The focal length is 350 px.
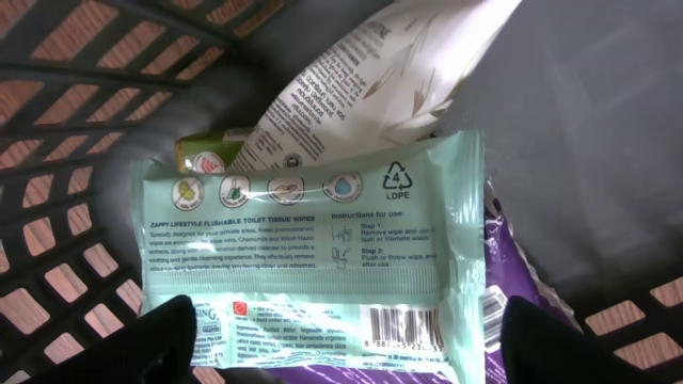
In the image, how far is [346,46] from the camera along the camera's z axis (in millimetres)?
131

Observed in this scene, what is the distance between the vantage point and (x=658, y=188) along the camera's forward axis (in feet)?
0.630

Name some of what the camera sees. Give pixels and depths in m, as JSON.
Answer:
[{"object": "white pouch", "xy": [363, 85], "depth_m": 0.124}, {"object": "purple pack", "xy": [512, 267], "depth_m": 0.125}, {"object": "mint-green wipes pack", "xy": [320, 245], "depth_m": 0.114}, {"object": "yellow-green tube", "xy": [208, 155], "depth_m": 0.169}]

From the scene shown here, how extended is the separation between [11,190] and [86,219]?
50 mm

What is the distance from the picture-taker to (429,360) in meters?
0.112

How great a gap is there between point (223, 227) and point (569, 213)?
0.191 m

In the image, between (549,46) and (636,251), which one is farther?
(636,251)

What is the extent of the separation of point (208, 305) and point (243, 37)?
0.408 feet

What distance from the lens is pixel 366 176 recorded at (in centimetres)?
10.9

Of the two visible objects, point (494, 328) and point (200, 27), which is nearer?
point (494, 328)

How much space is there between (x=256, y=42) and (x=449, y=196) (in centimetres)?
13.0

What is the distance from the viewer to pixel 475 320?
0.107 m

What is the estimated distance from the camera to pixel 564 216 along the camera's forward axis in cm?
20.1

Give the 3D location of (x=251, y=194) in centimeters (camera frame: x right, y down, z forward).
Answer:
(-3.1, 0.0, 11.6)

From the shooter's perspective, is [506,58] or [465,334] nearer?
[465,334]

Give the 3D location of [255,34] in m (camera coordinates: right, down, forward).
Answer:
(-0.043, -0.079, 0.171)

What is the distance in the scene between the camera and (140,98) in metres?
0.164

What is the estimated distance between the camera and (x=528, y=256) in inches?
8.32
